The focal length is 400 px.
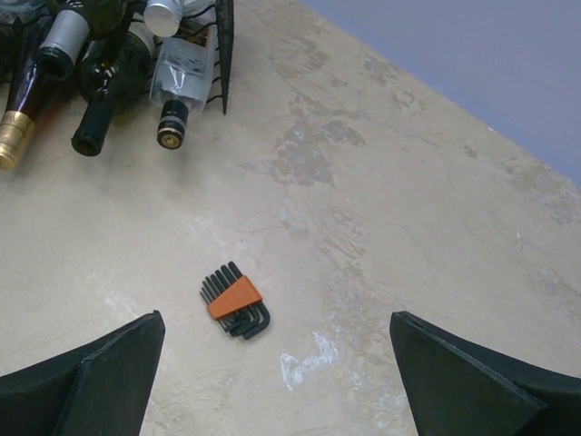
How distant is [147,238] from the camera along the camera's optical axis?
1.367 ft

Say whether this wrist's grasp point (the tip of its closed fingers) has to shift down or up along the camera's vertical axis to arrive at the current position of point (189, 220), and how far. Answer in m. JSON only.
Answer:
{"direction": "up", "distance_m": 0.035}

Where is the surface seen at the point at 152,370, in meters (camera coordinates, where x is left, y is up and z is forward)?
(0.046, -0.051, 0.129)

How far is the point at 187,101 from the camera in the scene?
0.473 m

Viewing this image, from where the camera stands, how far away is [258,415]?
0.332 metres

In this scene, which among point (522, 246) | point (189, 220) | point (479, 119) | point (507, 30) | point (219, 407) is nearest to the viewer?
point (219, 407)

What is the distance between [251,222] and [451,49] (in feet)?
1.314

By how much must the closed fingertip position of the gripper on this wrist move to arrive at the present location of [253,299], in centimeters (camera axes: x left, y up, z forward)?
(3.1, -4.1, 23.4)

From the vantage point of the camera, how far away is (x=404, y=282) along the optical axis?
1.385 feet

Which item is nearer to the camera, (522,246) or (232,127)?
(522,246)

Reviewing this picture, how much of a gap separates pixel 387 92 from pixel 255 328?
1.378 ft

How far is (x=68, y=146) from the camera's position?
476mm

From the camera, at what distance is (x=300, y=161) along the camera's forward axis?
0.504 meters

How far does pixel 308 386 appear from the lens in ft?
1.148

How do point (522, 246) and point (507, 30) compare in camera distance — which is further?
point (507, 30)

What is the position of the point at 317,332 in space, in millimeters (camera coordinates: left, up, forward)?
(-25, -111, 380)

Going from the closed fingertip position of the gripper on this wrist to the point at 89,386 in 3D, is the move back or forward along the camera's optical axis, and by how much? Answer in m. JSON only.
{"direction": "back", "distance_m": 0.060}

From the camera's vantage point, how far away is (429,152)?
540 millimetres

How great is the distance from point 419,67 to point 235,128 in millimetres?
321

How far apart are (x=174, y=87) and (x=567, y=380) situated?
48.2 centimetres

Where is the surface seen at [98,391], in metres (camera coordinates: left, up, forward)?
(0.045, -0.041, 0.091)

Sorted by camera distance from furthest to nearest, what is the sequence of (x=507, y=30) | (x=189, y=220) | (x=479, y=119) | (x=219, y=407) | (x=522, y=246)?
(x=479, y=119), (x=507, y=30), (x=522, y=246), (x=189, y=220), (x=219, y=407)

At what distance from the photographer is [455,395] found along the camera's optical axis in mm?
94

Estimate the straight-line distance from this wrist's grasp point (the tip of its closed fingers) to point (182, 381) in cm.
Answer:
24.0

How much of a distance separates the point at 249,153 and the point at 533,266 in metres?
0.361

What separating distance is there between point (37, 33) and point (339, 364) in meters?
0.520

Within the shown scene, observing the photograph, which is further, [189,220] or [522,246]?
[522,246]
